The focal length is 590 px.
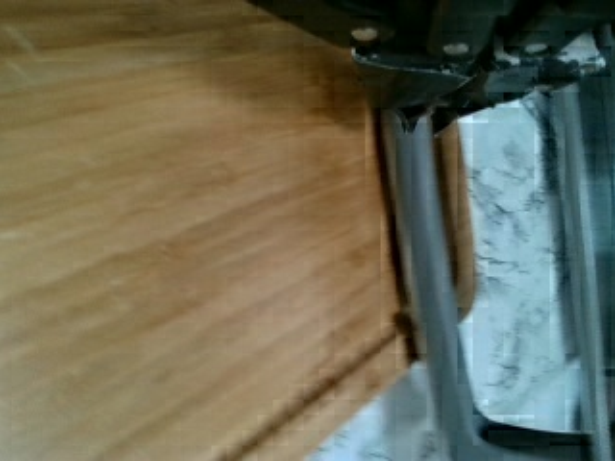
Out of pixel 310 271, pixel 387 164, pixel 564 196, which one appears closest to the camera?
pixel 310 271

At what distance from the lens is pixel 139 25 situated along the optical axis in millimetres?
154

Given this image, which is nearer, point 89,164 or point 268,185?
point 89,164

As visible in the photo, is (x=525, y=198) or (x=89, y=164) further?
(x=525, y=198)

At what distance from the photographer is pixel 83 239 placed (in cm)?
14.4

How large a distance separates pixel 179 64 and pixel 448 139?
12.7 centimetres

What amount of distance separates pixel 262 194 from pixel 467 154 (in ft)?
0.50

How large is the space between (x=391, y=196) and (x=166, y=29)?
10.3 cm

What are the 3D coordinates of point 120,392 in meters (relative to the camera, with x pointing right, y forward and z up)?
(-0.047, 0.150, -0.041)

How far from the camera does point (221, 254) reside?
171 millimetres

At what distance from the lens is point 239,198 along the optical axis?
175 millimetres

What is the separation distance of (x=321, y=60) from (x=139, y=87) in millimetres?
70

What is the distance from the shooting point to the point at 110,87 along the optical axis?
0.15m

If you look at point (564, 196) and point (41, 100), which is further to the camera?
point (564, 196)

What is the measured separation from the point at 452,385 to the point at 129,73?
15.2 cm

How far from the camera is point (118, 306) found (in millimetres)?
150

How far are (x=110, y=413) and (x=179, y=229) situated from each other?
1.95 inches

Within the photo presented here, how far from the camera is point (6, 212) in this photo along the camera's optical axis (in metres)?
0.13

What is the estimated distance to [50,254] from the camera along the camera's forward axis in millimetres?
139

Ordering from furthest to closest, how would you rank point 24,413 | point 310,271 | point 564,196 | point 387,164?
point 564,196 > point 387,164 > point 310,271 > point 24,413

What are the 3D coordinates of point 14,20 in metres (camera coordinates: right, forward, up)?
(-0.065, 0.133, 0.047)

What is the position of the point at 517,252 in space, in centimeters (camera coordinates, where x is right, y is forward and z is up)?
(11.7, 32.9, -1.2)

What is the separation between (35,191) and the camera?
0.449 ft
